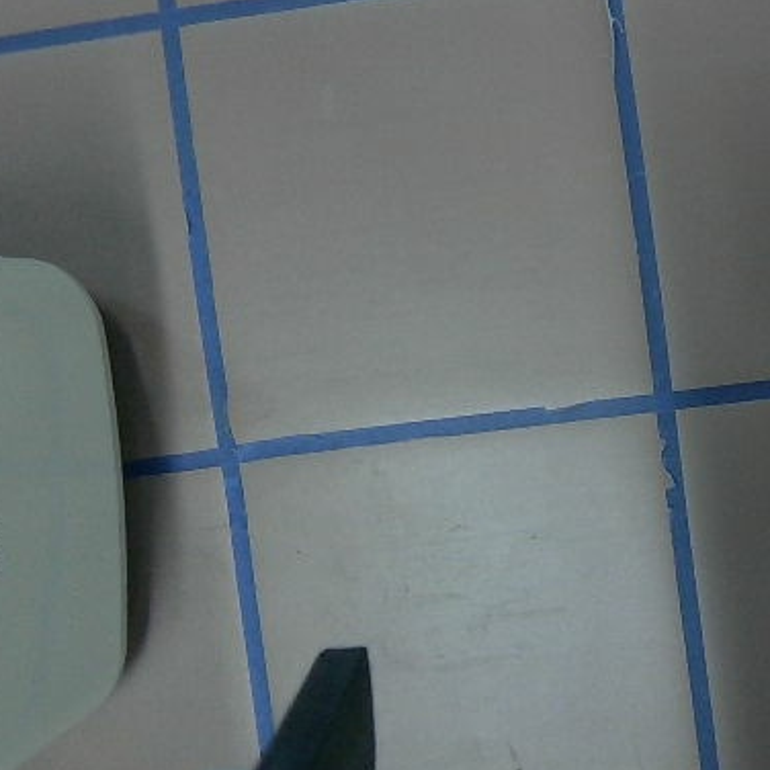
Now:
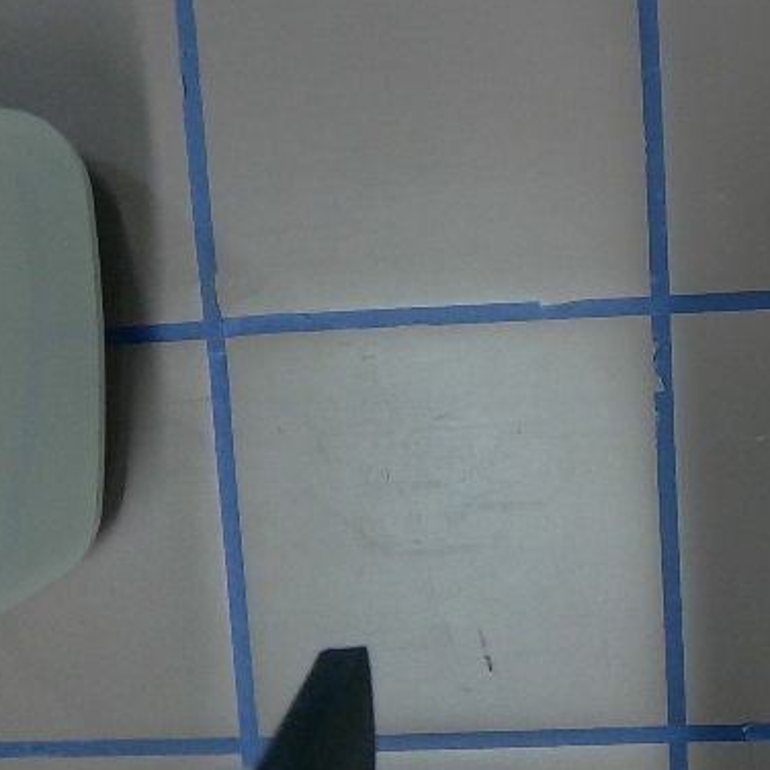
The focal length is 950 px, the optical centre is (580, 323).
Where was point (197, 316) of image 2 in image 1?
[211, 444]
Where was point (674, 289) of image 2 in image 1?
[677, 385]
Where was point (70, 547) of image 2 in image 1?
[96, 686]
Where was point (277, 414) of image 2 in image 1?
[294, 536]
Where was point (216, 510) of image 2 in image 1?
[239, 637]
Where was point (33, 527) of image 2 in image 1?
[58, 670]
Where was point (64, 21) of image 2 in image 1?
[72, 170]
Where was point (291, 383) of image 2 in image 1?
[307, 505]
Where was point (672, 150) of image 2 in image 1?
[664, 249]
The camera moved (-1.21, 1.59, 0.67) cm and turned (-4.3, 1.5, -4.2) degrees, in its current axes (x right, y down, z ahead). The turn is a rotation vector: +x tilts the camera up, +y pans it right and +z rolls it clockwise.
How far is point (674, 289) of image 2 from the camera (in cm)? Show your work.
Match in image 1: (677, 385)
Lens distortion: small
Corrected for the turn = (677, 385) rotated by (4.3, -1.5, 4.2) degrees = (650, 320)
Shift in y = 320 - 289 = 31 px
Pixels from centre = 320 - 323 = -3 px
Depth = (focal length * move down - pixels from centre * move ahead) / shift = (950 * 1.59 - (-3) * 0.67) / 31 = (1510.5 - (-2.01)) / 31 = 1512.51 / 31 = 48.8 cm
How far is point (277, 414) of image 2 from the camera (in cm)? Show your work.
Match in image 1: (294, 536)
Lens distortion: small
Corrected for the turn = (294, 536) rotated by (4.3, -1.5, 4.2) degrees = (258, 442)
Shift in y = 442 - 414 = 28 px
Pixels from centre = 442 - 323 = 119 px
Depth = (focal length * move down - pixels from centre * move ahead) / shift = (950 * 1.59 - 119 * 0.67) / 28 = (1510.5 - 79.73) / 28 = 1430.77 / 28 = 51.1 cm
